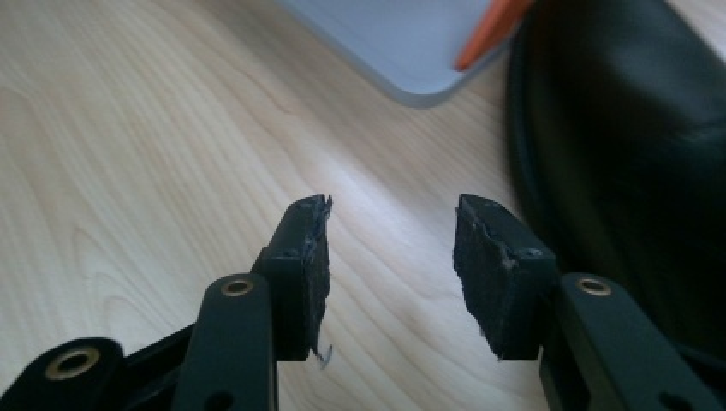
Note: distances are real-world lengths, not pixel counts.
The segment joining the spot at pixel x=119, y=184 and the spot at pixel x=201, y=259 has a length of 71 mm.
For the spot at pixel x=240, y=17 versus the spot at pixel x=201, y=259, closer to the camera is the spot at pixel x=201, y=259.
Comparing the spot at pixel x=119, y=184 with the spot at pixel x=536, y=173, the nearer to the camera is the spot at pixel x=536, y=173.
